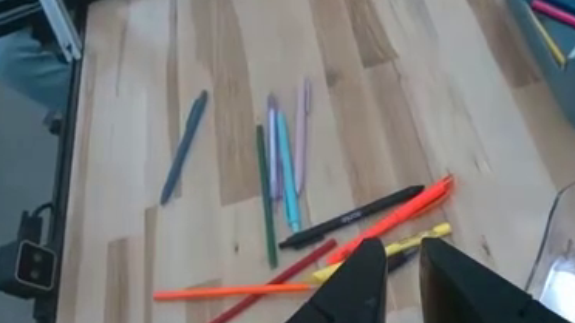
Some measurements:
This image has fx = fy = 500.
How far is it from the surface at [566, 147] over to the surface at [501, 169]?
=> Straight-line distance, the surface at [566, 147] to the surface at [501, 169]: 6.0 centimeters.
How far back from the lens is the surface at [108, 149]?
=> From the look of it, the surface at [108, 149] is 61.5 centimeters from the camera.
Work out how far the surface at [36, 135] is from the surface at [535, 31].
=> The real-world distance between the surface at [36, 135] and the surface at [535, 31] is approximately 193.0 centimeters.
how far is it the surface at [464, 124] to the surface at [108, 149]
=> Measured in 3D, the distance from the surface at [464, 124] to the surface at [108, 149] is 40.4 centimeters.
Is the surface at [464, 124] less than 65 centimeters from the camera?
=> Yes.
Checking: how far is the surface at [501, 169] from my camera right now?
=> The distance between the lens and the surface at [501, 169] is 43.3 centimeters.
